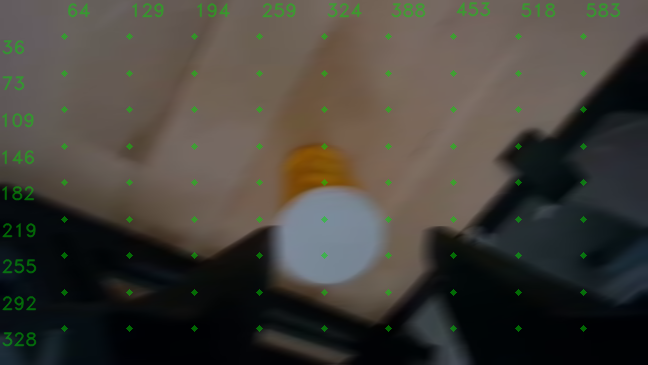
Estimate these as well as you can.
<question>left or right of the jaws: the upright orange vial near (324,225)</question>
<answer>Left.</answer>
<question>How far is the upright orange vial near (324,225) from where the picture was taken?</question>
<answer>5.2 inches.</answer>
